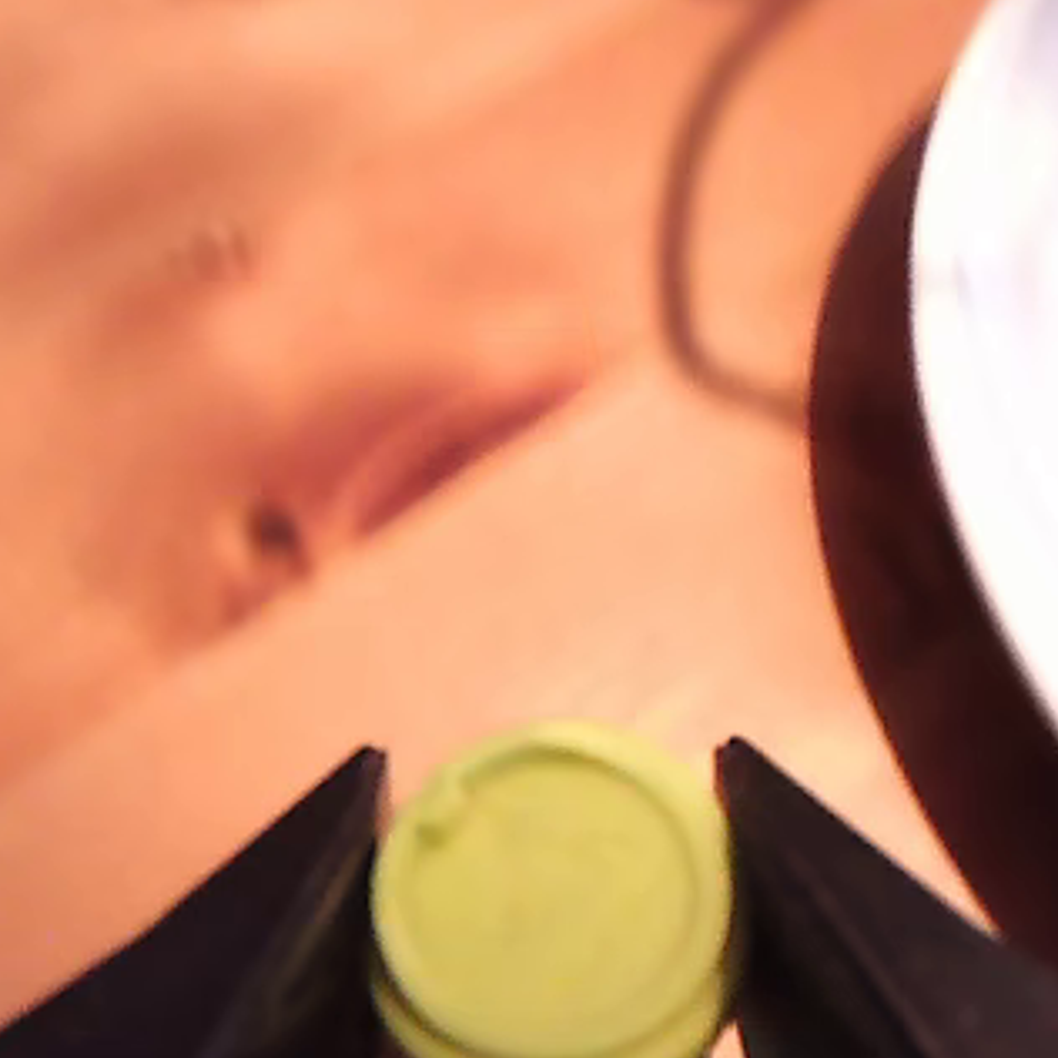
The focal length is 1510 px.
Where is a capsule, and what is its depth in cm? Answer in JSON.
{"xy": [554, 909], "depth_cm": 11.0}
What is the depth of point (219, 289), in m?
0.185
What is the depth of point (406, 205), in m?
0.194
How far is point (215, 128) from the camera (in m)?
0.200
